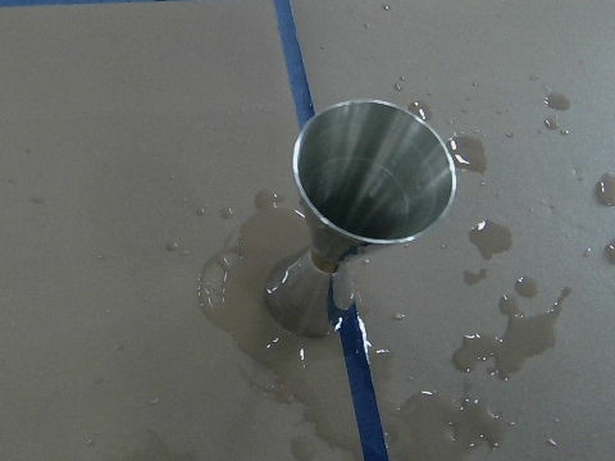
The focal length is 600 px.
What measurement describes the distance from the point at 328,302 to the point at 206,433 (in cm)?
7.4

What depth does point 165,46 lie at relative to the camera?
0.321 m

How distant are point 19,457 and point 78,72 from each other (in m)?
0.190

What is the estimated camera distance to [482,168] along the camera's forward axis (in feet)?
1.054

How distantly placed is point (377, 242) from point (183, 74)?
0.194 m

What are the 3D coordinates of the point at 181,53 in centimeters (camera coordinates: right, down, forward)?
(-6.9, -9.7, 32.1)

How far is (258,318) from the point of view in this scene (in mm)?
268

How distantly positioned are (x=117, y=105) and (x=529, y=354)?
23.5cm

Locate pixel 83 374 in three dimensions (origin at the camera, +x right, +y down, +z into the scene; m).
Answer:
(-0.095, 0.061, 0.246)

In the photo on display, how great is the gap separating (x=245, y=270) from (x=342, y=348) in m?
0.057

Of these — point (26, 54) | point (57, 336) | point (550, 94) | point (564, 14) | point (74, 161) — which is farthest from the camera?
point (564, 14)

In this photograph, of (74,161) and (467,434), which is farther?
(74,161)

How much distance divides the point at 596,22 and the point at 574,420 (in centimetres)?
24.5

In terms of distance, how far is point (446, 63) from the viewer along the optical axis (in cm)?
34.7

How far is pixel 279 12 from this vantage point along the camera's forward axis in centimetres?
34.4

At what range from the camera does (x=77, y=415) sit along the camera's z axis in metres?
0.240

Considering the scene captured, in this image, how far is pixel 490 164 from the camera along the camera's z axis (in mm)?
323

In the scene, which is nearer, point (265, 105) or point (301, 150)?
point (301, 150)

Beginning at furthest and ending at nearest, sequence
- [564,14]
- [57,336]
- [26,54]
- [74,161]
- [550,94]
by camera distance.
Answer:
1. [564,14]
2. [550,94]
3. [26,54]
4. [74,161]
5. [57,336]

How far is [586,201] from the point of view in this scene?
323 millimetres

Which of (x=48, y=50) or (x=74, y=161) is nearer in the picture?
(x=74, y=161)

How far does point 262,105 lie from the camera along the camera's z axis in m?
0.316

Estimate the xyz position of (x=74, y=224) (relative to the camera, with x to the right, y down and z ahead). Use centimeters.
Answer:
(-10.9, -0.3, 27.2)
